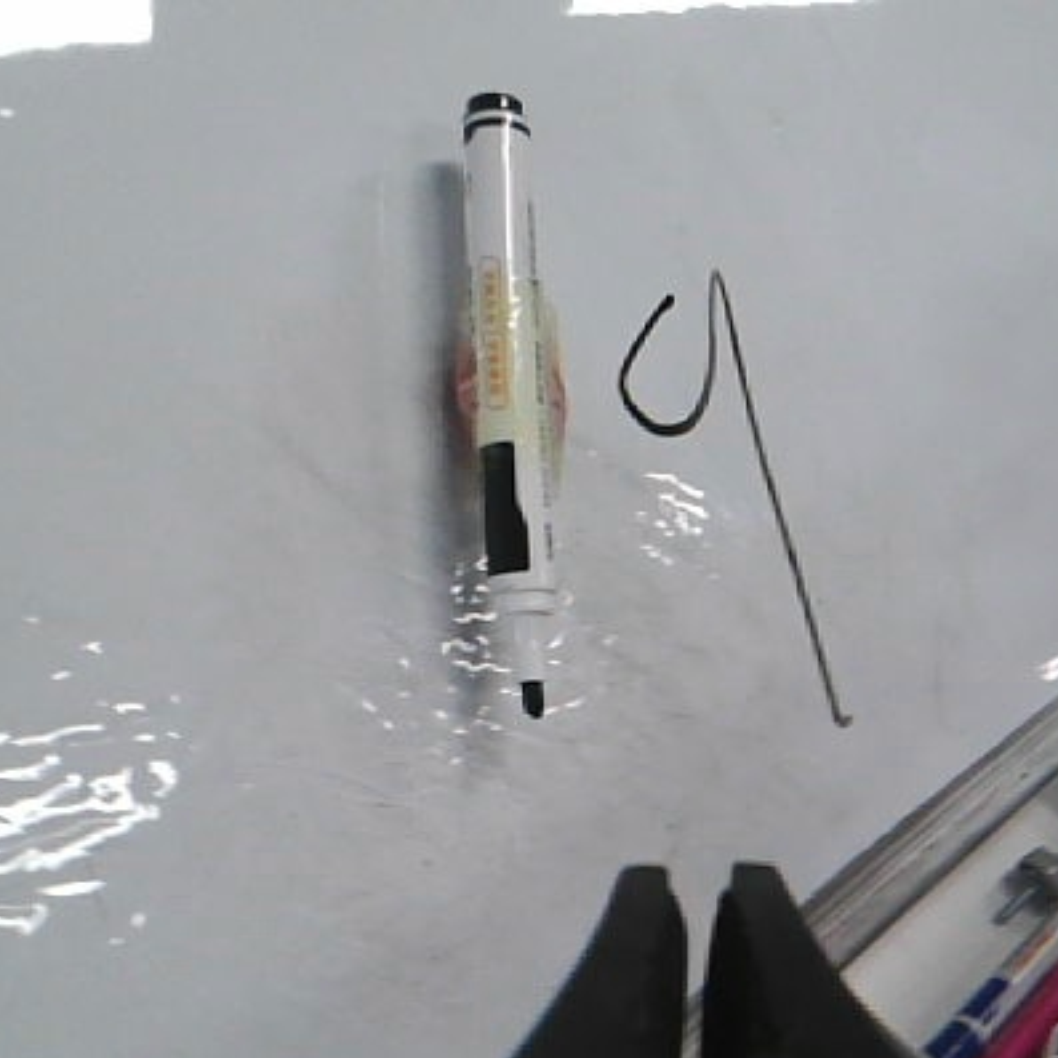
<question>To pick up the marker at column 510, row 361, how wide is it across?</question>
<answer>0.6 in.</answer>
<question>If you measured the marker at column 510, row 361 with a tape, what would you get along its longest side?
1: 2.9 in 2: 1.5 in 3: 10.7 in 4: 5.6 in</question>
<answer>4</answer>
